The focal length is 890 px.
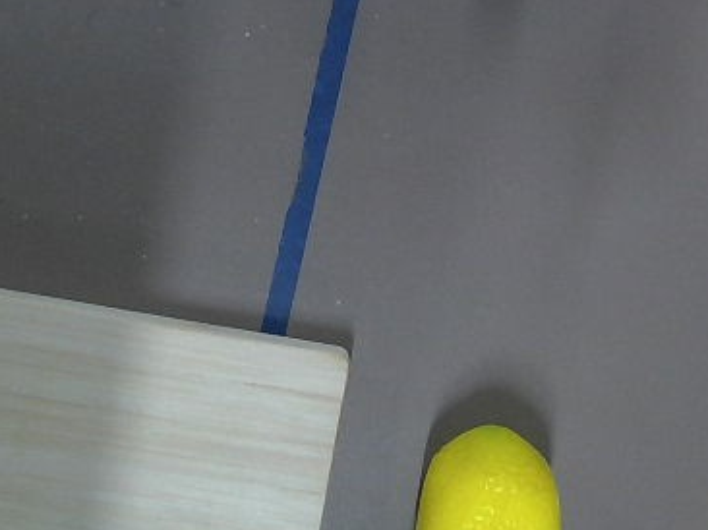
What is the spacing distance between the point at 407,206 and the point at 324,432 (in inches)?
3.67

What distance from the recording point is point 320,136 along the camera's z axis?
13.63 inches

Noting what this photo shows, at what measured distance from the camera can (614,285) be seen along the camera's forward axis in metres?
0.355

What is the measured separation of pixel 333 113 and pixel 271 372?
0.102m

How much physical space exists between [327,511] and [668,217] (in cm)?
18.0

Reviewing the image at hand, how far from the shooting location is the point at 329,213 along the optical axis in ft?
1.147

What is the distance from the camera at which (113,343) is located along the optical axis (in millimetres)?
341

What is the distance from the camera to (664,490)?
0.364m

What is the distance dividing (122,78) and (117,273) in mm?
75

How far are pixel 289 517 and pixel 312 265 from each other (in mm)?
97

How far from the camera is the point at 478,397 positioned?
358 millimetres

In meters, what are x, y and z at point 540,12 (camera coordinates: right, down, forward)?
(0.073, -0.098, 0.342)

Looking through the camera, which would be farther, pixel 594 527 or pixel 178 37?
pixel 594 527

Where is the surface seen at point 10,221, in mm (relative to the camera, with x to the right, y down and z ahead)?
(-131, -17, 348)

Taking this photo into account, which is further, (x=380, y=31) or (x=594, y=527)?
(x=594, y=527)

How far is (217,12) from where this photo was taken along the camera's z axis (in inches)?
13.40

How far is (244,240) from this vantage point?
35.0cm

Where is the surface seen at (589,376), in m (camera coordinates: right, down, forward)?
(0.095, 0.045, 0.358)

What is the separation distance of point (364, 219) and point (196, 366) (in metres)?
0.085

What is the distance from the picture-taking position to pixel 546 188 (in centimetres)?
35.0
